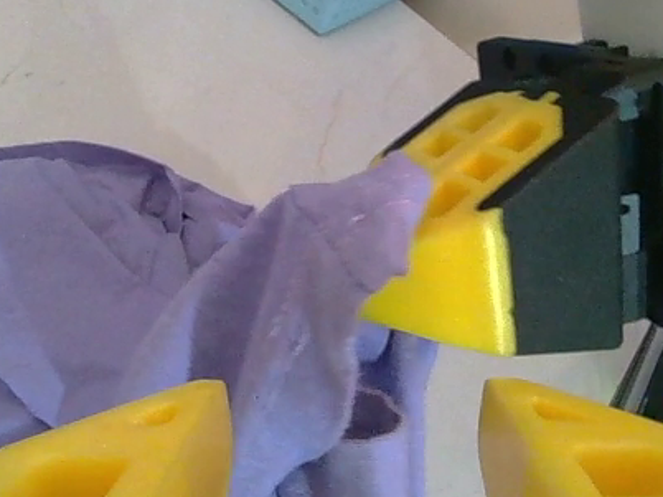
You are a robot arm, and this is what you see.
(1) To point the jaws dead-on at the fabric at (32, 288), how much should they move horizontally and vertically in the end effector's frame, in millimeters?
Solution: 163 mm to the left, 125 mm down.
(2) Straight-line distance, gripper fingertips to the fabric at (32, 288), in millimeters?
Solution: ~288 mm.
